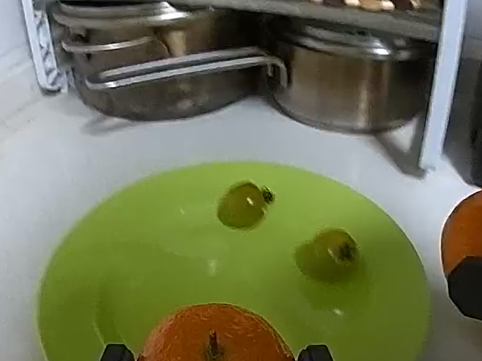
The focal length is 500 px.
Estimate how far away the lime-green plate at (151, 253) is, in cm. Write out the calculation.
Physical size ~ 22.3 cm
Opposite edges: (43, 274), (426, 285)
Size in pixels = sqrt((426 - 43)**2 + (285 - 274)**2) = 383 px
Depth = focal length * physical size / size in pixels = 500 * 22.3 / 383 = 29.1 cm
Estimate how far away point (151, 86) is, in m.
0.42
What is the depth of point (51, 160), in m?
0.42
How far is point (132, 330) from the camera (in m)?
0.27
